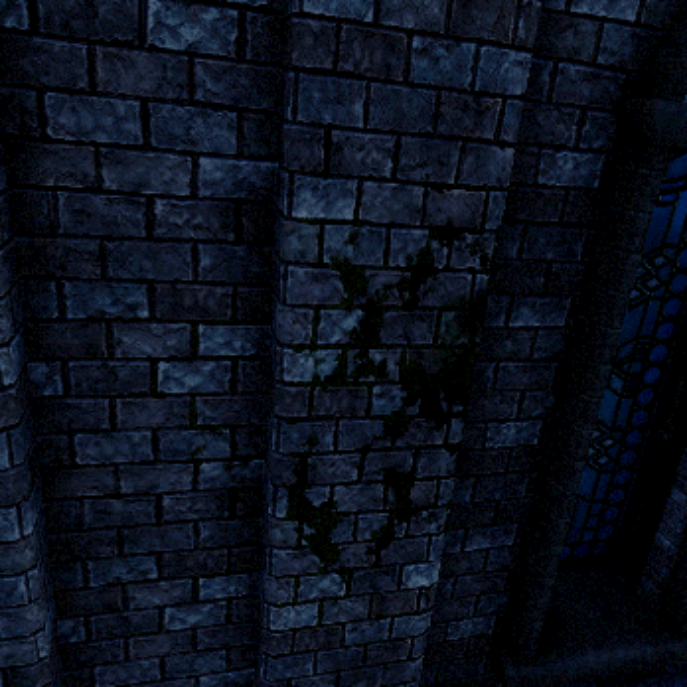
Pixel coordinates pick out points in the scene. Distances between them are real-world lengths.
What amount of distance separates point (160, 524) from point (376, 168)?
212cm

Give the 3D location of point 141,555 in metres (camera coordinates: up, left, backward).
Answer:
(-1.14, 1.07, -3.39)

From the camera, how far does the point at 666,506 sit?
173 inches

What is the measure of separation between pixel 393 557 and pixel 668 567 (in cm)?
231

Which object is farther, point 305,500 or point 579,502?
point 579,502

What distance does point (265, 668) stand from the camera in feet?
11.6

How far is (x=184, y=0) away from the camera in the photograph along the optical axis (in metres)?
2.54

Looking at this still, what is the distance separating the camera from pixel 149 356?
301 centimetres

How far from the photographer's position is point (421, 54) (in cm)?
252

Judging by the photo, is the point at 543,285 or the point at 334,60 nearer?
the point at 334,60

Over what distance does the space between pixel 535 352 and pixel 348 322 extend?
4.07 ft

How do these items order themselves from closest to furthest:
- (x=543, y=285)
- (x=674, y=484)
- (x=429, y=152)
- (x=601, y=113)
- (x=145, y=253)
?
(x=429, y=152), (x=145, y=253), (x=601, y=113), (x=543, y=285), (x=674, y=484)

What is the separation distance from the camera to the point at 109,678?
3638 mm

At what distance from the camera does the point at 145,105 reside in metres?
2.64

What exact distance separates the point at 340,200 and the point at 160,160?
30.4 inches

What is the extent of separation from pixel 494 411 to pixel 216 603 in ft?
6.37

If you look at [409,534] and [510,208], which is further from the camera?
[409,534]

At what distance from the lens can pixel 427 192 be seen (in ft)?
8.93

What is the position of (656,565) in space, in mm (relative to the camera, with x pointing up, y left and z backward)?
(-1641, -2312, -4464)

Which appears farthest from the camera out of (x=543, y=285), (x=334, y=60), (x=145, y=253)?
(x=543, y=285)

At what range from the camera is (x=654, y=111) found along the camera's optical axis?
2.83m

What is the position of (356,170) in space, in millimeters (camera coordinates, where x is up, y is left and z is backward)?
(702, -61, -2623)

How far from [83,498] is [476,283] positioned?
220 centimetres
